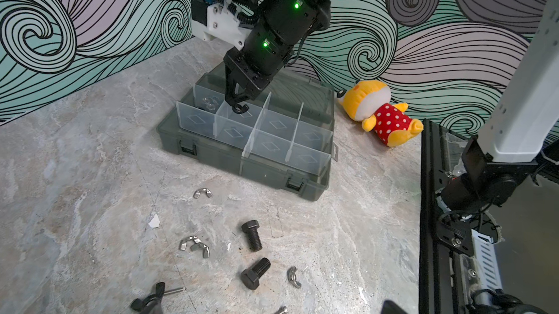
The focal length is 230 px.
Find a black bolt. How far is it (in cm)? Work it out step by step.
Location: (251, 274)
Edges: (244, 284), (270, 265)
Apparent span = sqrt((270 - 244)^2 + (284 - 265)^2) = 32 px
True span ≈ 4.1 cm
Depth = focal length * true span / apparent span = 230 * 4.1 / 32 = 29.5 cm
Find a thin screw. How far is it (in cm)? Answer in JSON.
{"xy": [282, 312], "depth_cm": 28.7}
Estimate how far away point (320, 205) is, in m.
0.403
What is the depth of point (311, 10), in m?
0.258
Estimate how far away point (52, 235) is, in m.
0.288
